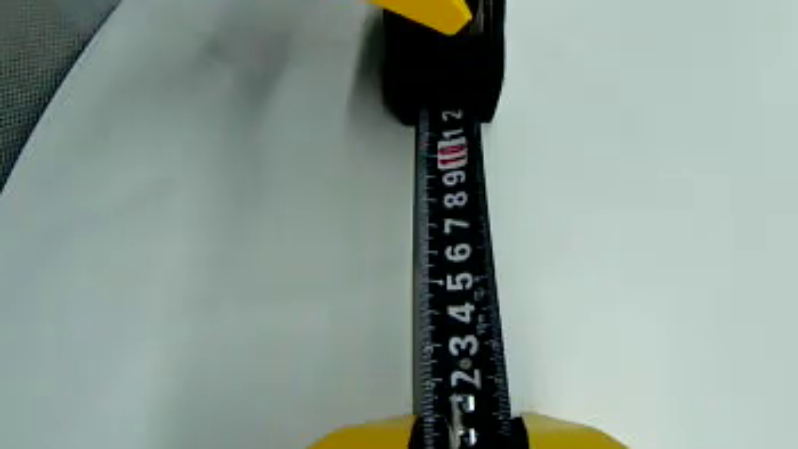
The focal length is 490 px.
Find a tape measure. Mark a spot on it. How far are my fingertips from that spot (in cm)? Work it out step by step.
Where the fingertips would meet: pixel (472, 411), depth ≈ 12.5 cm
Tape measure: pixel (461, 388), depth ≈ 11.7 cm
Ahead = object depth − fingertip depth = 11.7 − 12.5 = -0.8 cm
Right of the fingertips ≈ -0.3 cm
Down from the fingertips ≈ -1.1 cm
Total distance = √(ahead² + right² + down²) = √((-0.8)² + (-0.3)² + (-1.1)²) = 1.4 cm
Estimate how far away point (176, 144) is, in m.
0.20
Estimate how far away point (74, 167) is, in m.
0.19
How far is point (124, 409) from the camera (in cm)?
12.6
